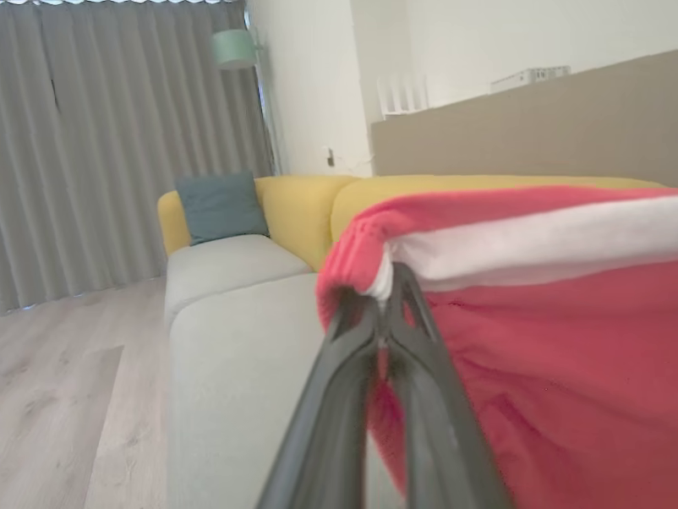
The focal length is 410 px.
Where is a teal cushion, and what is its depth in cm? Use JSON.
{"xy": [223, 214], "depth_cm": 252.0}
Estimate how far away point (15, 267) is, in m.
2.85
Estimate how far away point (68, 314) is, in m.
2.61
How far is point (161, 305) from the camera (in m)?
2.54
